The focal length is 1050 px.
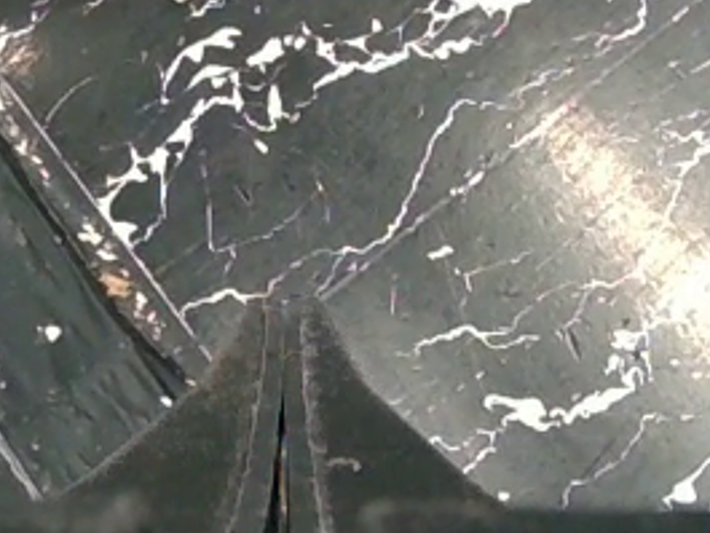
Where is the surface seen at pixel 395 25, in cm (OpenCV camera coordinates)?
(1.5, -9.0, 38.7)

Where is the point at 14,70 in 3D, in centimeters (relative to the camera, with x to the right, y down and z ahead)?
(-13.6, -7.8, 40.7)

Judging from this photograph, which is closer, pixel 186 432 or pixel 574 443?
pixel 186 432

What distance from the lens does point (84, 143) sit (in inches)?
15.81

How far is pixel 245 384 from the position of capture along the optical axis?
110 mm

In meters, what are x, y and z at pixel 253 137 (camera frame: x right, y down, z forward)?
(-0.039, -0.049, 0.392)

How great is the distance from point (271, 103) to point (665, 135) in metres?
0.142

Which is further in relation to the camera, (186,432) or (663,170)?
(663,170)

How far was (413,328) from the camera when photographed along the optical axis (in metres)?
0.380

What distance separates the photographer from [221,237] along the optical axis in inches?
15.43

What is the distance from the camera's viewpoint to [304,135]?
1.278ft

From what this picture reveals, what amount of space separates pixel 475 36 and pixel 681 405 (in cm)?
14.8

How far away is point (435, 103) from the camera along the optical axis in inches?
15.11

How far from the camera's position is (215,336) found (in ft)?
1.279

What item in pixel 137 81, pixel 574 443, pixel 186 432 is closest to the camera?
pixel 186 432

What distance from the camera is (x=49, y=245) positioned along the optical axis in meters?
0.404

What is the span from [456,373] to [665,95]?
0.402ft

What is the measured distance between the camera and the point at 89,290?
401 mm

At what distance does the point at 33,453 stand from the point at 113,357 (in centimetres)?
4.8

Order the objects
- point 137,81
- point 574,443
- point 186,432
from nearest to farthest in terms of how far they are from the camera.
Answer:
1. point 186,432
2. point 574,443
3. point 137,81

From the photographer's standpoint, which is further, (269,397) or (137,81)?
(137,81)

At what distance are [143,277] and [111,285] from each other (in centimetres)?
1.3

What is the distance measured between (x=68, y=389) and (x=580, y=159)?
0.208m
